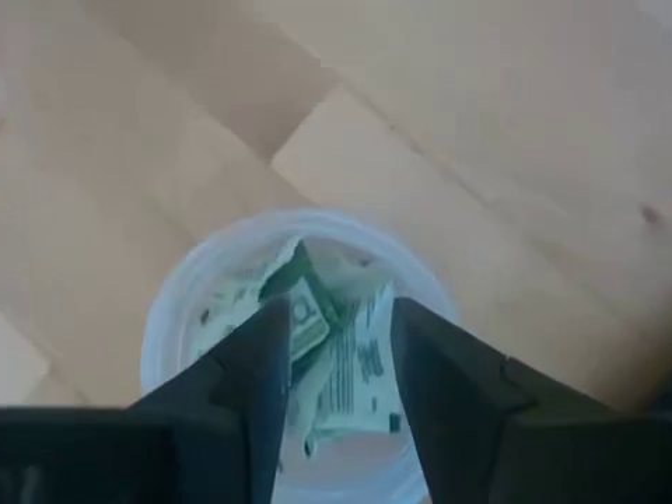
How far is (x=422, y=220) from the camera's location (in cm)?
19.1

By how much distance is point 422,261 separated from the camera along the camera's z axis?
0.626 ft

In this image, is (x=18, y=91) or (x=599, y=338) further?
(x=18, y=91)

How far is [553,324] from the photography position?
0.188 metres

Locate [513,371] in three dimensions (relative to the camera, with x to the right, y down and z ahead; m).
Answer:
(0.026, 0.018, 0.070)

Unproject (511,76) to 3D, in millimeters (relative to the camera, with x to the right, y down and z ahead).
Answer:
(70, -70, 188)

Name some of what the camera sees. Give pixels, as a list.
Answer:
- clear cup (298, 350)

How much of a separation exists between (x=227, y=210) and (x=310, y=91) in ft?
0.205

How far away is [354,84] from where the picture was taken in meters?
0.193

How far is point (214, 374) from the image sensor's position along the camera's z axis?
0.066 meters

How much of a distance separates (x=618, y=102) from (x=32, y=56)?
25.9 cm

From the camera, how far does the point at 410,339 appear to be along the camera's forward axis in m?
0.093

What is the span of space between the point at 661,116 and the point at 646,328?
0.267 ft

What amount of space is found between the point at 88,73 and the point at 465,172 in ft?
0.580

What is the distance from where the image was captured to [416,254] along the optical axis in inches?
7.53

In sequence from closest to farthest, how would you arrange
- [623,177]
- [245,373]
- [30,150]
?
[245,373]
[623,177]
[30,150]

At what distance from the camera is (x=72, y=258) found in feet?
0.673

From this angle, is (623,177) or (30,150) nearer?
(623,177)
